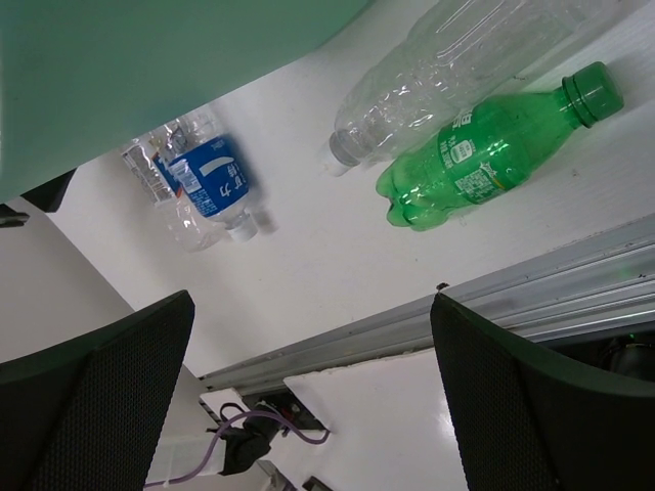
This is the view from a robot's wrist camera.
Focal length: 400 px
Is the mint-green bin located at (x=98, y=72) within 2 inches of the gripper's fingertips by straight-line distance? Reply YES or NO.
NO
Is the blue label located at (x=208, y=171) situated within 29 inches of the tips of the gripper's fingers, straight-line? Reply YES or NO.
YES
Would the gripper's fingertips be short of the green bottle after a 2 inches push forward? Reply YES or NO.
YES
